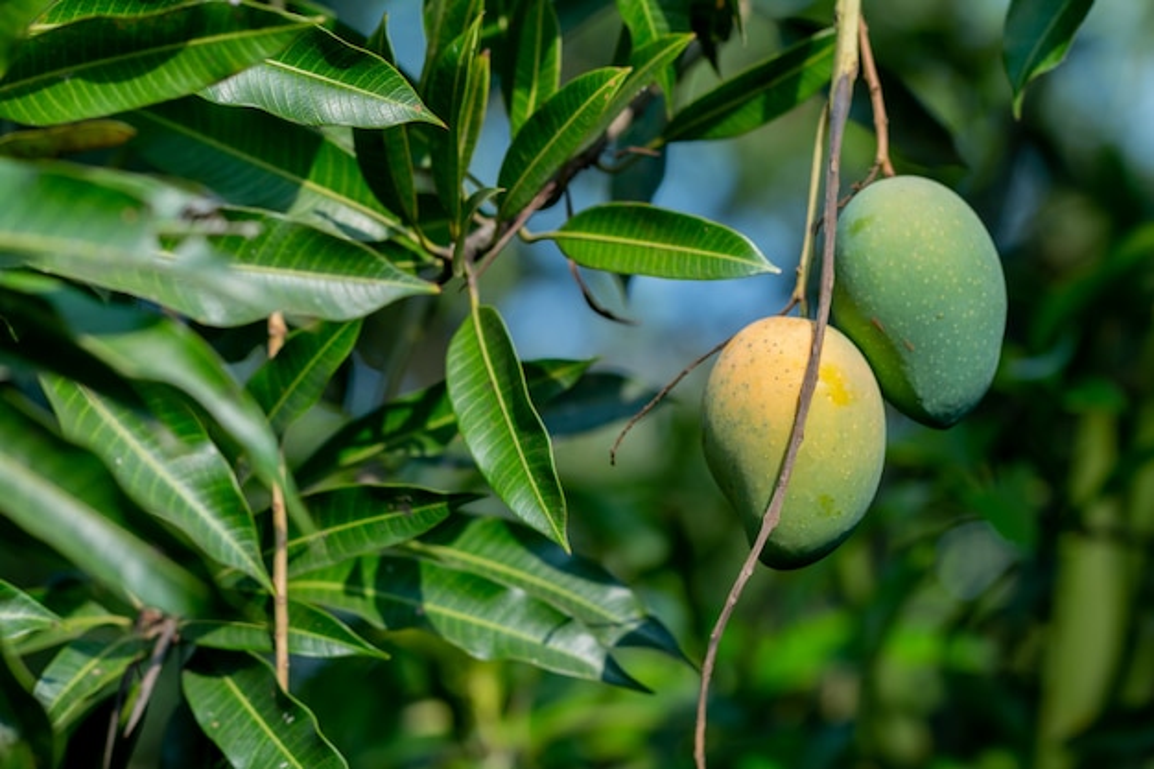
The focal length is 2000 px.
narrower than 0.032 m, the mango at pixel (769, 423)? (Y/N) N
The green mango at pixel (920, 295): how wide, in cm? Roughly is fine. 8 cm
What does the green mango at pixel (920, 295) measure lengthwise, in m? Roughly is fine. 0.11 m
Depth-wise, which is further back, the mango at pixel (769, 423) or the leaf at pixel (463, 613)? The leaf
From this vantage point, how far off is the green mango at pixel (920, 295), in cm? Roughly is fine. 86 cm
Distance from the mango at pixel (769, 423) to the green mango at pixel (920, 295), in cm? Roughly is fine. 9 cm
